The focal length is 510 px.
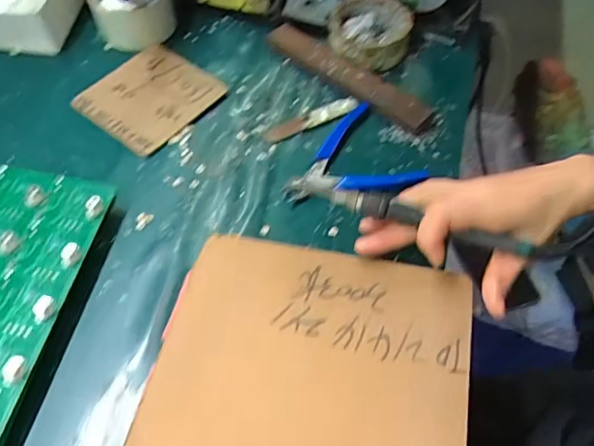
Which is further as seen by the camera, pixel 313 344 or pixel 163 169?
pixel 163 169

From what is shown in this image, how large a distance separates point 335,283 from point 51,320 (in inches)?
8.29

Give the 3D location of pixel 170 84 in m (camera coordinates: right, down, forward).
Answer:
(-0.135, -0.147, 0.551)

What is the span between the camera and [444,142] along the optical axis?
0.492 meters

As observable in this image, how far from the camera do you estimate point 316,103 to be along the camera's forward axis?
526mm

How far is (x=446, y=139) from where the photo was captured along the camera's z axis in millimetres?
494

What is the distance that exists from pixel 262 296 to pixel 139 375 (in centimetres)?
10.5

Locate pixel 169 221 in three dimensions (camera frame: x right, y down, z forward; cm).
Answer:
(-11.1, -0.1, 44.7)

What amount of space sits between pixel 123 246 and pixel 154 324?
0.082 metres

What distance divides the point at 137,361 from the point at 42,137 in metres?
0.260

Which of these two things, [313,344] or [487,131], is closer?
[313,344]

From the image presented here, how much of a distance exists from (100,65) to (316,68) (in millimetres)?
239

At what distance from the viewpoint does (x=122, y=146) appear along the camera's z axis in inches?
19.49

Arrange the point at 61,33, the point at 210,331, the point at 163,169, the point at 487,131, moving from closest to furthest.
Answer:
the point at 210,331, the point at 163,169, the point at 61,33, the point at 487,131

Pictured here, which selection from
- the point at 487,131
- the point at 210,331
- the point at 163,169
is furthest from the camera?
the point at 487,131

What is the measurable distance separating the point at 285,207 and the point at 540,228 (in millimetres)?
205

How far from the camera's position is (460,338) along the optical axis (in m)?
0.368

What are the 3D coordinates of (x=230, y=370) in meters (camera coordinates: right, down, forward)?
(-0.045, 0.101, 0.349)

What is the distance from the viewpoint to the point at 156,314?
0.393 meters

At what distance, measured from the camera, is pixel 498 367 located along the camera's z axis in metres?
0.812

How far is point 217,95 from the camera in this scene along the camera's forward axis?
532mm

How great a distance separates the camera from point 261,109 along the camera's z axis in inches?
20.71

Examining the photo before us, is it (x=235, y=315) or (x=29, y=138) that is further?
(x=29, y=138)
